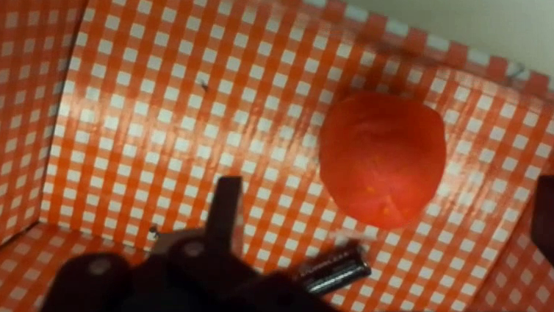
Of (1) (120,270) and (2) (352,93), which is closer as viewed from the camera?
(1) (120,270)

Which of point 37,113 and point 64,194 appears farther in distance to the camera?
point 64,194

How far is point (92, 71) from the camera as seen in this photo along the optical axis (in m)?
0.23

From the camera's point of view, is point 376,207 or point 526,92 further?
point 376,207

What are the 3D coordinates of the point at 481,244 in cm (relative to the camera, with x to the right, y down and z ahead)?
(9.5, 4.1, 25.3)

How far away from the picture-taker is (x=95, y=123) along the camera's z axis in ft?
0.80

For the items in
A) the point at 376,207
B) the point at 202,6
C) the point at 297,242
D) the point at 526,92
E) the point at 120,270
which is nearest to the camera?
the point at 120,270

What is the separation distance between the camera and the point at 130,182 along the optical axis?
0.26 meters

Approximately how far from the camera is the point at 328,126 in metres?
0.22

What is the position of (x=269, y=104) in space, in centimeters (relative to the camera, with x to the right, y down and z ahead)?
(-0.3, -2.3, 23.6)

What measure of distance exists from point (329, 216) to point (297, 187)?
0.070 ft

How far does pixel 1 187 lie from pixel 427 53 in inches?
7.24

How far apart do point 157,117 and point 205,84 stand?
27 millimetres

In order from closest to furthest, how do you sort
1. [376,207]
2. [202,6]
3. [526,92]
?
[526,92]
[376,207]
[202,6]

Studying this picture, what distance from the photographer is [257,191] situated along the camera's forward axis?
0.831 feet

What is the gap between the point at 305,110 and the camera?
9.31 inches

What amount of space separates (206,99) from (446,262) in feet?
0.45

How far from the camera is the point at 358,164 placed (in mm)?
198

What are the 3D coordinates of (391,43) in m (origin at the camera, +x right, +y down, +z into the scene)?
(0.028, -0.027, 0.130)

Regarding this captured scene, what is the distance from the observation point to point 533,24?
22.0 cm

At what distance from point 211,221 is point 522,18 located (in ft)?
0.54

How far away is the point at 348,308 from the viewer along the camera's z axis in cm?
27.6

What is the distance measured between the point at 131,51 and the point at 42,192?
3.31 inches
